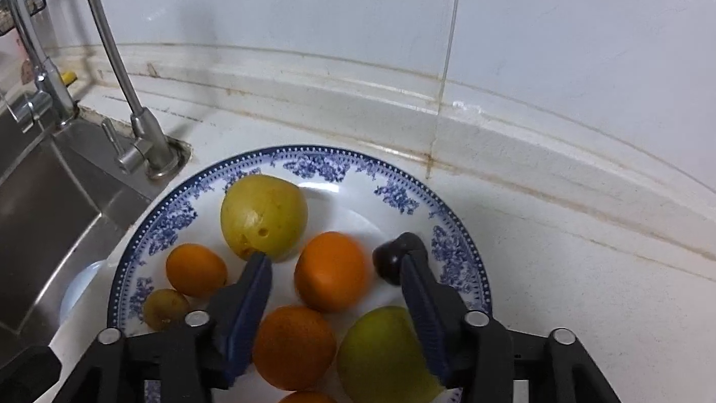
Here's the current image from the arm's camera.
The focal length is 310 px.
1. I'm curious how wide the small orange near x=332, y=274 is. In mm, please.
Around 36 millimetres, I'd say.
2. Which sits further from the lens, the small orange near x=332, y=274 or the green fruit near x=383, y=374?
I'd go with the small orange.
